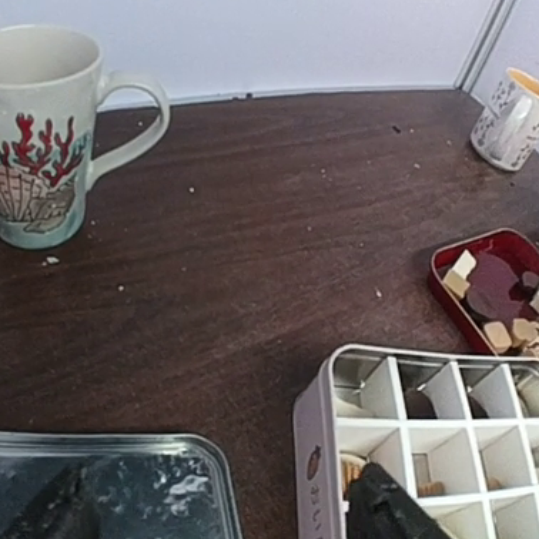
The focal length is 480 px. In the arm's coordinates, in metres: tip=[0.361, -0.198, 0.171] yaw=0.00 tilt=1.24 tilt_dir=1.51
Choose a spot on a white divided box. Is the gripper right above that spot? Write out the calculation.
White divided box: pixel (511, 468)
Spot straight below the gripper: below the image
Offset right in the image ≈ 0.201 m
Offset up in the image ≈ 0.045 m
Image right, in the arm's axes = (cos(yaw), sin(yaw)) = (cos(0.00), sin(0.00)) = (1.000, 0.000)
Image up, in the arm's axes = (-sin(yaw), cos(yaw)) = (0.000, 1.000)
Move = offset right * image right + offset up * image up = 0.201 * (1.000, 0.000) + 0.045 * (0.000, 1.000) = (0.201, 0.045) m
Goal = tip + move = (0.361, -0.198) + (0.201, 0.045) = (0.562, -0.153) m
Distance to move = sqrt(0.201^2 + 0.045^2) = 0.206 m
Lined up (within 0.02 m)? 0.206 >= 0.02, so no
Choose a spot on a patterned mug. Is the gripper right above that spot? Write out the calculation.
Patterned mug: pixel (32, 158)
Spot straight below the gripper: below the image
Offset right in the image ≈ -0.105 m
Offset up in the image ≈ 0.196 m
Image right, in the arm's axes = (cos(yaw), sin(yaw)) = (cos(0.00), sin(0.00)) = (1.000, 0.000)
Image up, in the arm's axes = (-sin(yaw), cos(yaw)) = (0.000, 1.000)
Move = offset right * image right + offset up * image up = -0.105 * (1.000, 0.000) + 0.196 * (0.000, 1.000) = (-0.105, 0.196) m
Goal = tip + move = (0.361, -0.198) + (-0.105, 0.196) = (0.256, -0.002) m
Distance to move = sqrt((-0.105)^2 + 0.196^2) = 0.222 m
Lined up (within 0.02 m)? 0.222 >= 0.02, so no
